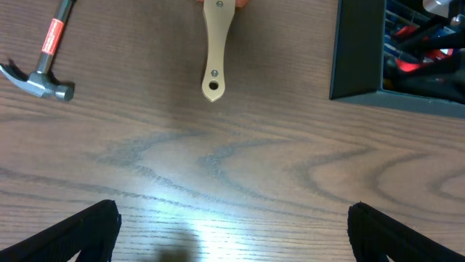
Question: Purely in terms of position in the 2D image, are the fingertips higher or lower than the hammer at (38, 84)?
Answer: lower

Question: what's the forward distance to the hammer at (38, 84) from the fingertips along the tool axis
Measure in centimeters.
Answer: 15.3

